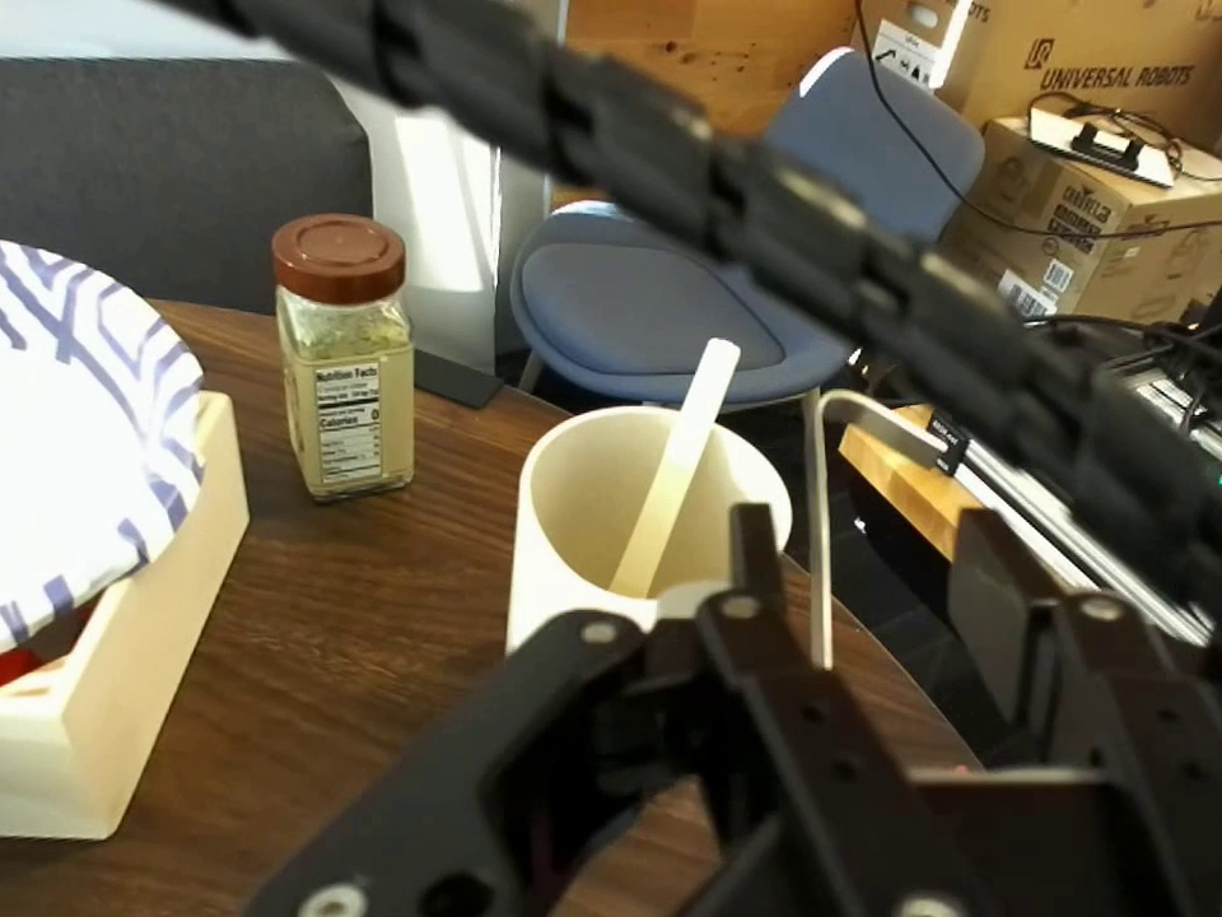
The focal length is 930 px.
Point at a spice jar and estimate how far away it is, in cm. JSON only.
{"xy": [339, 252], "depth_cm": 33.0}
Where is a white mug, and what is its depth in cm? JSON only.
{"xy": [593, 460], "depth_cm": 29.8}
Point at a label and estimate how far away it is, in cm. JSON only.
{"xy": [350, 380], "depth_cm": 34.8}
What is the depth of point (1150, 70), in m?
2.168
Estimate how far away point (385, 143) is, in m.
1.451
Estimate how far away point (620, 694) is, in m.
0.114
